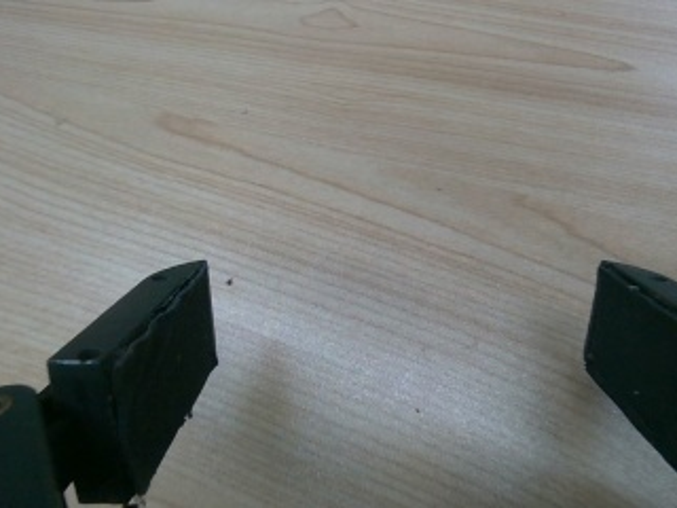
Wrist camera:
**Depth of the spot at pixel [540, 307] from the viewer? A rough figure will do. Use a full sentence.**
From where the picture was taken, the spot at pixel [540, 307] is about 4 inches away.

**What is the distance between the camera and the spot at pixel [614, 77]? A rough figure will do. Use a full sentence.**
Measured from the camera, the spot at pixel [614, 77] is 5 inches away.

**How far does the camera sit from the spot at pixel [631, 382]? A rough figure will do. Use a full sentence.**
The spot at pixel [631, 382] appears at a camera distance of 3 inches.

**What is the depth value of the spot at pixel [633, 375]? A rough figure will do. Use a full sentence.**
The distance from the camera to the spot at pixel [633, 375] is 3 inches.

